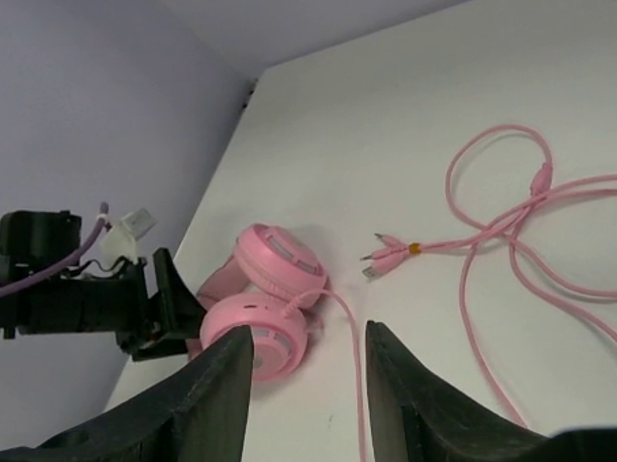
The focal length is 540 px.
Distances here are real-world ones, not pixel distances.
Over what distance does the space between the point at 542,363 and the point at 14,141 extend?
2.386 feet

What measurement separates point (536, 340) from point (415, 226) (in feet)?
0.575

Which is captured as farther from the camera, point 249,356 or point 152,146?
point 152,146

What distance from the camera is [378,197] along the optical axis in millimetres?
581

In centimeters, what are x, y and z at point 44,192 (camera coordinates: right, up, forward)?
(-38.0, 5.5, 78.6)

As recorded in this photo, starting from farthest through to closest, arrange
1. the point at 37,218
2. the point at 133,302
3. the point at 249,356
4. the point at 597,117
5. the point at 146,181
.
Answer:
the point at 146,181, the point at 133,302, the point at 37,218, the point at 597,117, the point at 249,356

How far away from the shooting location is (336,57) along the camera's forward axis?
2.612ft

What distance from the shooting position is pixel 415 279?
49.1 centimetres

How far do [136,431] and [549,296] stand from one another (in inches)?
14.78

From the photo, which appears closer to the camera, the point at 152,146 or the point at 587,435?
the point at 587,435

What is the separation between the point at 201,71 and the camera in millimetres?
943

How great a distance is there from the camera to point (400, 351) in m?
0.116

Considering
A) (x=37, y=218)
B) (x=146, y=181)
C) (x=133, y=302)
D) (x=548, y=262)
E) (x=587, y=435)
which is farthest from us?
(x=146, y=181)

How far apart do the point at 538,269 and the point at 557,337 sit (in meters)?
0.059

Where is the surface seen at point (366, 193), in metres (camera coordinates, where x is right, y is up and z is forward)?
(0.064, 0.041, 0.600)

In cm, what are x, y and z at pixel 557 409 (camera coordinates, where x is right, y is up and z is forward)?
(16.8, -12.1, 34.8)

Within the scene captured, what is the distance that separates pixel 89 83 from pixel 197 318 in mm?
442

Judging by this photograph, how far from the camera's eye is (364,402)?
465 mm

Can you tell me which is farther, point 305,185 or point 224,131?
point 224,131

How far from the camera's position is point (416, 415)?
80mm

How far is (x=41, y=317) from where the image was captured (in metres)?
0.512

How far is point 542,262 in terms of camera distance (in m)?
0.406
